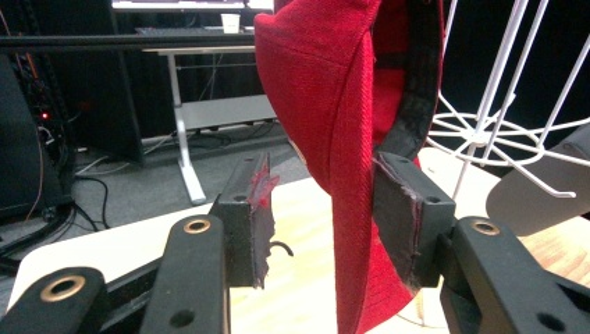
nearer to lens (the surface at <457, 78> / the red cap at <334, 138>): red cap at <334, 138>
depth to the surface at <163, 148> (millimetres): 1967
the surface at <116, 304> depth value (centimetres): 6.3
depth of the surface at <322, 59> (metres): 0.099
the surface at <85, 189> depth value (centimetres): 152.3
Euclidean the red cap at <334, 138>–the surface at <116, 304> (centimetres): 7.7
